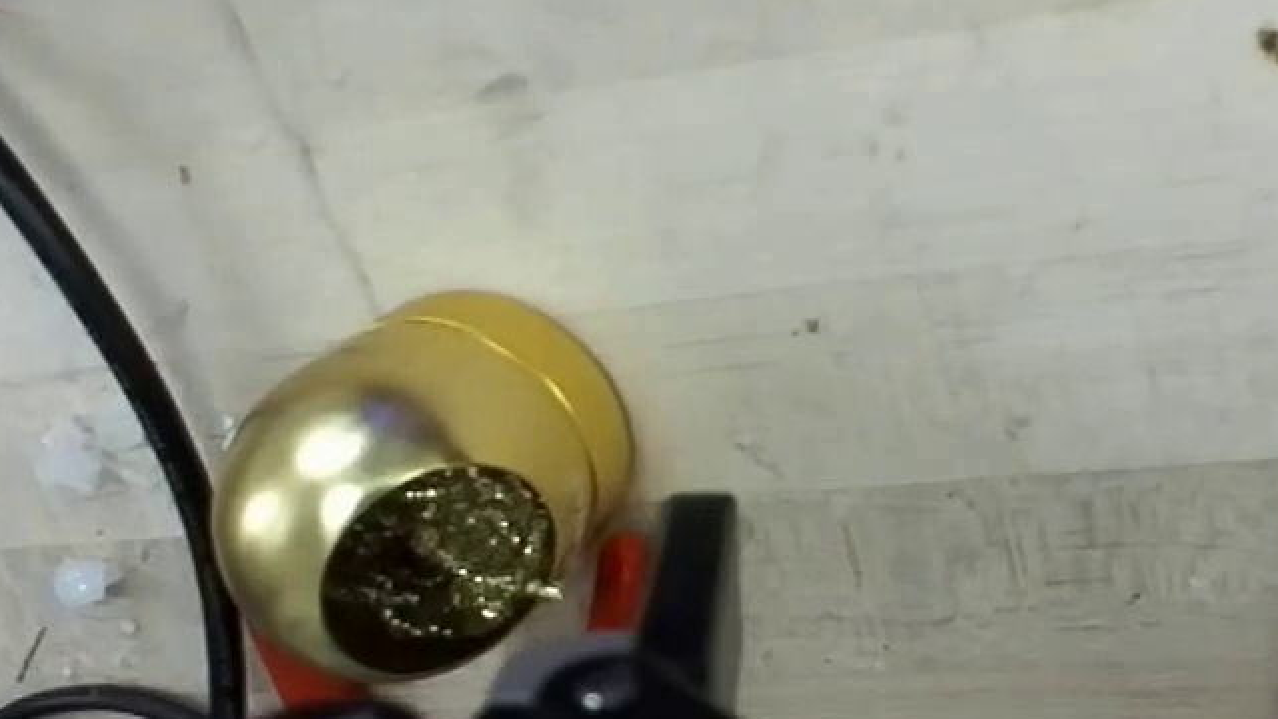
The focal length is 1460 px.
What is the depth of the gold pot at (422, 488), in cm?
28.1
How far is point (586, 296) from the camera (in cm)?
30.8
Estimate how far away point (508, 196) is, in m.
0.302
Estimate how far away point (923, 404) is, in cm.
29.9
